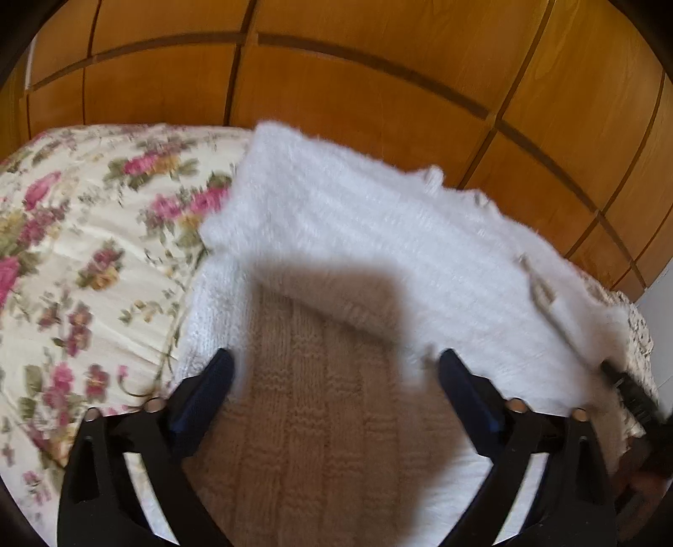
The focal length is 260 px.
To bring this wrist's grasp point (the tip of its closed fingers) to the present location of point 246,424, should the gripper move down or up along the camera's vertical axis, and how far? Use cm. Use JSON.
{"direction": "down", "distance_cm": 2.2}

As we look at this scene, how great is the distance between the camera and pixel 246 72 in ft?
0.87

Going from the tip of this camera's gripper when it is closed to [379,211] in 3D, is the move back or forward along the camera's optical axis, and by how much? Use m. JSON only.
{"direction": "forward", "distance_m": 0.042}

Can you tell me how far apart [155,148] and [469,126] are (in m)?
0.41

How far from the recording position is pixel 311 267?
0.13m

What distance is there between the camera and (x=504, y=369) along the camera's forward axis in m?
0.13

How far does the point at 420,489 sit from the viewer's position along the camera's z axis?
0.275ft

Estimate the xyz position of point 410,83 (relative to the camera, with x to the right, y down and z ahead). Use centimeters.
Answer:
(10.1, -27.2, 26.9)

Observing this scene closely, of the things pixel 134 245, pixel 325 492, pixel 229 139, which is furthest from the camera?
pixel 229 139

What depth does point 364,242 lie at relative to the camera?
0.510 ft

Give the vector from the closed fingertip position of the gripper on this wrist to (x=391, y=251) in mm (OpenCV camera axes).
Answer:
(34, -53, 26)

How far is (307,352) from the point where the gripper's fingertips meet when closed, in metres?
0.02

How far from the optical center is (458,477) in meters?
0.09

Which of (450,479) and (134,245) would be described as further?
(134,245)

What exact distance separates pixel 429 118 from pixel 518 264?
24.4cm

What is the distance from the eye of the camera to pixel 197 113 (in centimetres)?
30.3

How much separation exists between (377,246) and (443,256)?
0.05 m

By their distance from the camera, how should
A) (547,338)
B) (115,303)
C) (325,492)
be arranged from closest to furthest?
(325,492) < (115,303) < (547,338)

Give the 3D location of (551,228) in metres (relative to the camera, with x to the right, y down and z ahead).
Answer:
(0.452, -0.114, 0.399)

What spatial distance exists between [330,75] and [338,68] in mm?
15

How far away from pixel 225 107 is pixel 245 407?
1.324 feet

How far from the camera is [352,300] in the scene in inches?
5.11

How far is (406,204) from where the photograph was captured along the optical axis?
182 mm

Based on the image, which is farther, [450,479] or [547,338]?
[547,338]

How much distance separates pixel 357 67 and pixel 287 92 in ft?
0.34

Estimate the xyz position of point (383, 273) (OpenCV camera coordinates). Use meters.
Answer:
(0.027, -0.005, 0.145)

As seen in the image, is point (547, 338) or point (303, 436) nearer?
point (303, 436)
